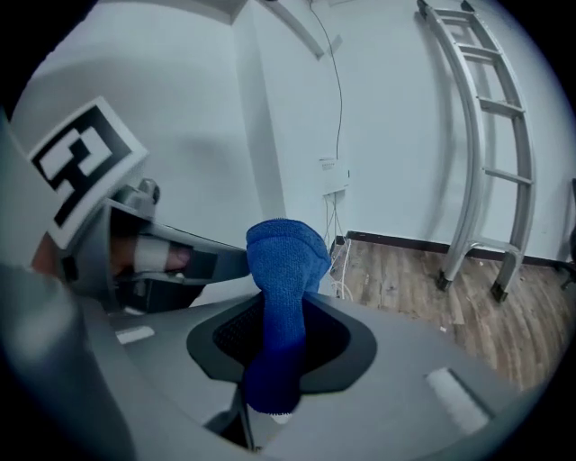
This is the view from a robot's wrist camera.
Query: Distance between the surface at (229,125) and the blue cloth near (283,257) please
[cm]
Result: 45.2 centimetres.
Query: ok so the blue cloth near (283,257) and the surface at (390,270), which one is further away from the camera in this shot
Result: The surface at (390,270).
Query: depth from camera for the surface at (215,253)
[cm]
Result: 9.2 centimetres.
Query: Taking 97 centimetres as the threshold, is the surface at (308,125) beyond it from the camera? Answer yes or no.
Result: No.
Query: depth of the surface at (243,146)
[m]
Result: 0.396 metres.
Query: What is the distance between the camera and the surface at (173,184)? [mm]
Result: 256 millimetres.
